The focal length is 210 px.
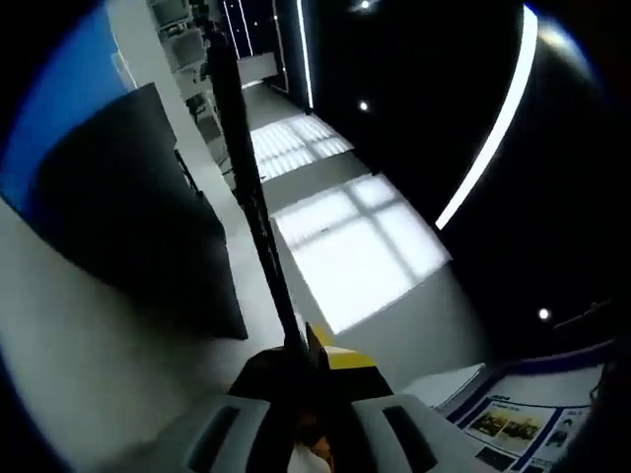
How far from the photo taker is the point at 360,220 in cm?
219.3

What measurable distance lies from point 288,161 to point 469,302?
283.2cm

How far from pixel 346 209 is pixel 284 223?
69.1 centimetres

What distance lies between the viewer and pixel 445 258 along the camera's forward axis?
6.783 ft

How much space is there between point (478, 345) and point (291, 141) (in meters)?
3.574

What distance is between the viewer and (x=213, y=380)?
0.372ft

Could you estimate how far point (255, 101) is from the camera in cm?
318.3

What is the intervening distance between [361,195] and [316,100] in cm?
222.7

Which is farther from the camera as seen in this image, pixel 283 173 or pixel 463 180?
pixel 283 173

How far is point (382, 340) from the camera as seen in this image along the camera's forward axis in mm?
1597

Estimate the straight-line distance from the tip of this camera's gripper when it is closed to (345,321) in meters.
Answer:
1.878

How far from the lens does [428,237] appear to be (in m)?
2.159

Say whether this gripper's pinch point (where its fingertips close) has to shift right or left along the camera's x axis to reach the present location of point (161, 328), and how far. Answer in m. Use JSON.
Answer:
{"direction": "left", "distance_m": 0.086}

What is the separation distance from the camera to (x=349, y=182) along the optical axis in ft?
7.767

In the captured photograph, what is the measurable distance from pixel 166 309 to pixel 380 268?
2.079 metres

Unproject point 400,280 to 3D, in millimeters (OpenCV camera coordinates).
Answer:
(899, 311, 1987)

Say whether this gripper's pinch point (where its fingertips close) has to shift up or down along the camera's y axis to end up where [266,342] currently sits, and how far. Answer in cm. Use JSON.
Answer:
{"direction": "down", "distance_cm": 7.3}

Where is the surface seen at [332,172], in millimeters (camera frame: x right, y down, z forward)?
(247, -961, 2468)

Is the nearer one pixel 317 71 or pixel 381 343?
pixel 381 343

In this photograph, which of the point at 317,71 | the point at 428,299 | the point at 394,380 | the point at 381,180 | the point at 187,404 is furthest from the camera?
the point at 317,71

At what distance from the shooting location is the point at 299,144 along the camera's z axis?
106.38 inches

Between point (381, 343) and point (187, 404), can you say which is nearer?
point (187, 404)

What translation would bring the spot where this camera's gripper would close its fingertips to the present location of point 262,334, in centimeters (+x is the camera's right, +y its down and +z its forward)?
(-6.4, 6.2, 13.2)

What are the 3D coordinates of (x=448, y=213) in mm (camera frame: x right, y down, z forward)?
(1573, -427, 2028)

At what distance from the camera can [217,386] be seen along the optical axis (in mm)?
113

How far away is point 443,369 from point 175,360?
7.196 ft

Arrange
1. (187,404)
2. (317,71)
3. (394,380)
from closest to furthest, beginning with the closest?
(187,404) → (394,380) → (317,71)
